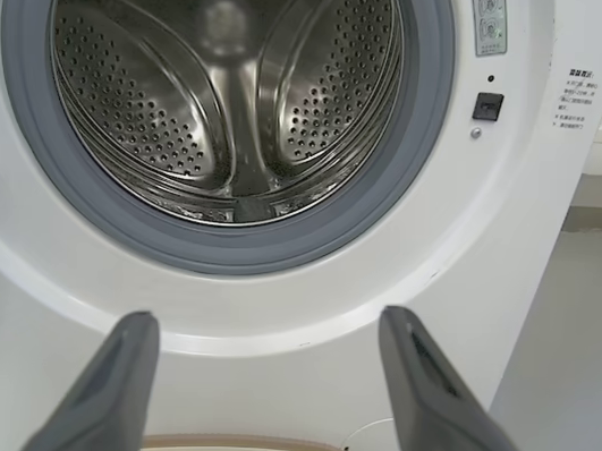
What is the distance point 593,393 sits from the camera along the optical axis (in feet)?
2.768

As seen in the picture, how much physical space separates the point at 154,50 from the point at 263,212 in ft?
1.036

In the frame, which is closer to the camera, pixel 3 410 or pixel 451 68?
pixel 451 68

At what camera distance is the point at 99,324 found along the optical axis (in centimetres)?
46.5

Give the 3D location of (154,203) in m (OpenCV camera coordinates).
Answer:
(-0.119, -0.017, 0.454)

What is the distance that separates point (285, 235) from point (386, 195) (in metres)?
0.091

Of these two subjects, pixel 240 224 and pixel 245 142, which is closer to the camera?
pixel 240 224

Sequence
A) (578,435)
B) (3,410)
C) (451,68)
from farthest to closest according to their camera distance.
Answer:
(578,435) → (3,410) → (451,68)

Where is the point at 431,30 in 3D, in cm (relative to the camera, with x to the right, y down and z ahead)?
(9.4, -14.0, 40.4)

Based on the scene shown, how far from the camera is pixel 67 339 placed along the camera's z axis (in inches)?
18.22

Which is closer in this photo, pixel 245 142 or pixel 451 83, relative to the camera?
pixel 451 83

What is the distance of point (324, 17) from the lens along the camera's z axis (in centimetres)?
67.2

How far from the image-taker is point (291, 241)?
47.6 cm

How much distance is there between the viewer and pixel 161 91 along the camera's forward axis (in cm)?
70.3

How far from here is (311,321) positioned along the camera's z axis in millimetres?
514

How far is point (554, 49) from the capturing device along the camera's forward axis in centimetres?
40.8

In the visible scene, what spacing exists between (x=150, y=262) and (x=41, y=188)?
0.341ft

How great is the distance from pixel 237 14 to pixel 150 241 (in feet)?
1.152

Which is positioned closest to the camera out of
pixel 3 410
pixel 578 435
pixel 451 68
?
pixel 451 68

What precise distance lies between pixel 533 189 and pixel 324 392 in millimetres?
266

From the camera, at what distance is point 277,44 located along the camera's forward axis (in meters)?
0.693

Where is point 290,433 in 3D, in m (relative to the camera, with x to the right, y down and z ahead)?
(-0.010, 0.211, 0.559)

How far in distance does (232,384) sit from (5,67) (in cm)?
32.6
